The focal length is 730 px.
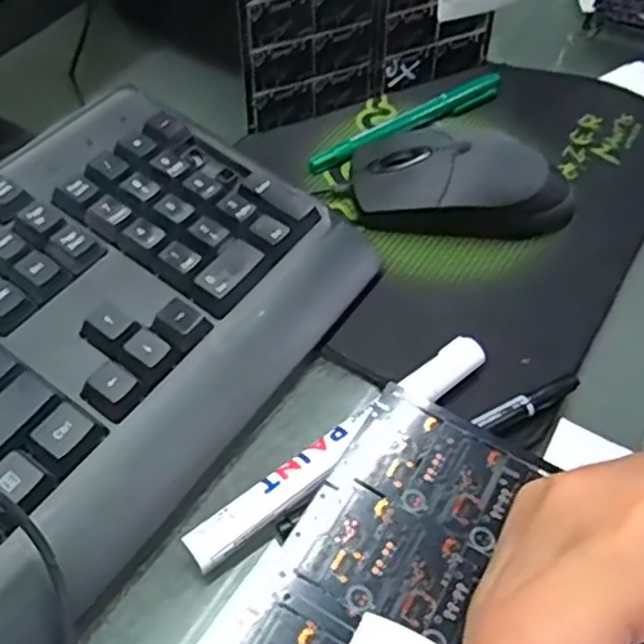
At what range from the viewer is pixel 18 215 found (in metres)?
0.300

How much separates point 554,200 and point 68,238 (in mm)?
226

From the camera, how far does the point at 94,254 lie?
301 millimetres

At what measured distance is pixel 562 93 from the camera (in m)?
0.438

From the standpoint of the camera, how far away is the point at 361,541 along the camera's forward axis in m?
0.230

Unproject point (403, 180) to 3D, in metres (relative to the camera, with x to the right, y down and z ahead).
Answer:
(0.039, -0.068, 0.354)

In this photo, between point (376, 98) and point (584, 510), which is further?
point (376, 98)

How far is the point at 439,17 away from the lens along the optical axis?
1.382 ft

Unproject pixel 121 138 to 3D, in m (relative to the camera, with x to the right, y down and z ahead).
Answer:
(-0.093, -0.085, 0.334)

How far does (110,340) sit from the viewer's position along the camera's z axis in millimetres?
277

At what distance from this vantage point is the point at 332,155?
1.265ft

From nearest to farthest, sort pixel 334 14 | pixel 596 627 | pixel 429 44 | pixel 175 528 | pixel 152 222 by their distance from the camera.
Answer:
pixel 596 627 < pixel 175 528 < pixel 152 222 < pixel 334 14 < pixel 429 44

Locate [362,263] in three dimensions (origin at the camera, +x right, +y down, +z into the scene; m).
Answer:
(0.019, -0.027, 0.341)

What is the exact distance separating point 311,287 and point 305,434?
65mm

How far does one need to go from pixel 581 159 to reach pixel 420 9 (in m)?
0.122

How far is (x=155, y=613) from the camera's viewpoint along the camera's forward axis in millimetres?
251

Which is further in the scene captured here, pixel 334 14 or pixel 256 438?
pixel 334 14

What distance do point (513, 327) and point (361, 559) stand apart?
0.154 meters

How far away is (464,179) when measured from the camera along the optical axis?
351 mm

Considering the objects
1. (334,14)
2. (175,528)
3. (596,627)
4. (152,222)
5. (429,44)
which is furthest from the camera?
(429,44)

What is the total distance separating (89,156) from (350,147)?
136 mm

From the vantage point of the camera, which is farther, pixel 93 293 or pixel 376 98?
pixel 376 98

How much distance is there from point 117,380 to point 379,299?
5.04 inches
